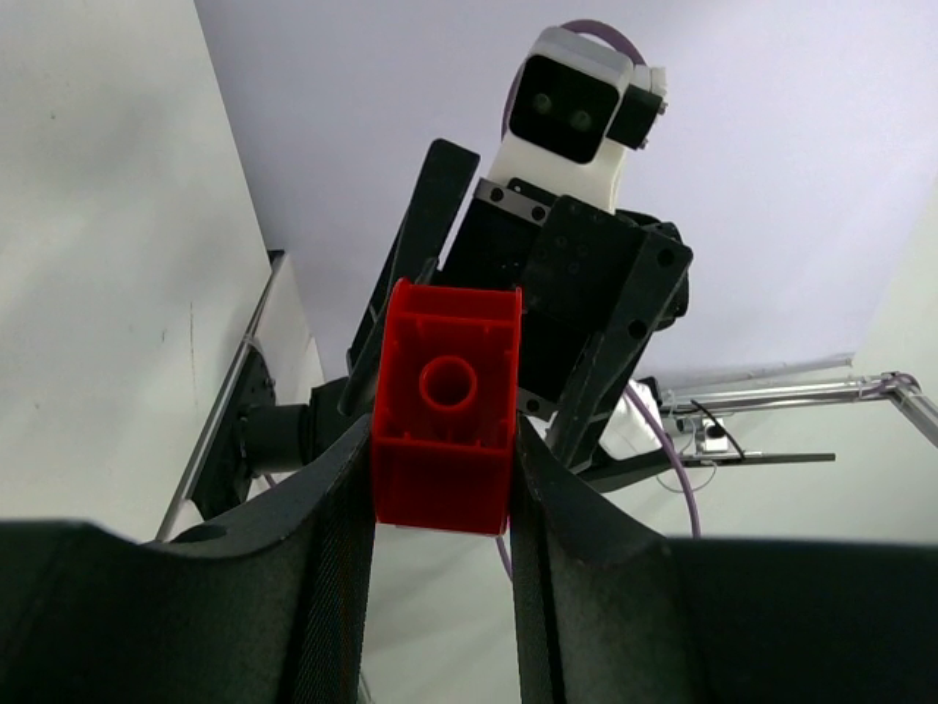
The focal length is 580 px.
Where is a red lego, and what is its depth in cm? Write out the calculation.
Position in the image: (447, 374)
Edges: (434, 528), (456, 290)
Apparent size = √((456 - 434)² + (528 - 290)²) = 239 px
True size ≈ 5.5 cm
Depth = focal length × true size / apparent size = 580 × 5.5 / 239 = 13.3 cm
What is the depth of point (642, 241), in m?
0.225
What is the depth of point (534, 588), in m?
0.080
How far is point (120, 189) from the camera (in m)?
0.380
